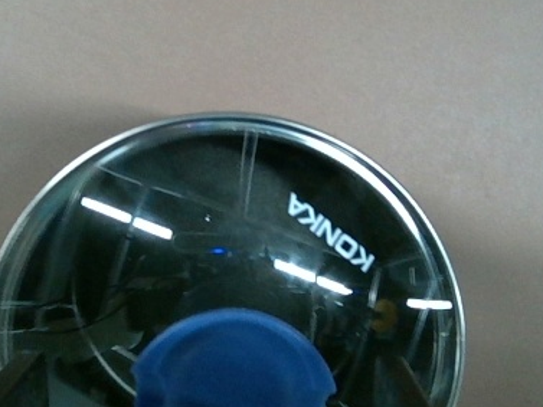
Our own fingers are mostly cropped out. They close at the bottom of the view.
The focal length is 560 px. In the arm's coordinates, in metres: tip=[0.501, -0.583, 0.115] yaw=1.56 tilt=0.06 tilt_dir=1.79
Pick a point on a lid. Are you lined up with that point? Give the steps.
Lid: pixel (192, 215)
Spot straight below the gripper: (211, 388)
Error right in the image ≈ -0.007 m
Error up in the image ≈ 0.047 m
Image right, in the arm's axes = (cos(yaw), sin(yaw)) = (cos(1.56), sin(1.56)) = (0.011, 1.000)
Image up, in the arm's axes = (-sin(yaw), cos(yaw)) = (-1.000, 0.011)
Move = error right * image right + error up * image up = -0.007 * (0.011, 1.000) + 0.047 * (-1.000, 0.011) = (-0.047, -0.006) m
Target = tip + move = (0.501, -0.583) + (-0.047, -0.006) = (0.454, -0.589) m
Distance to move = sqrt((-0.047)^2 + (-0.006)^2) = 0.047 m
Lined up (within 0.02 m)? 0.047 >= 0.02, so no
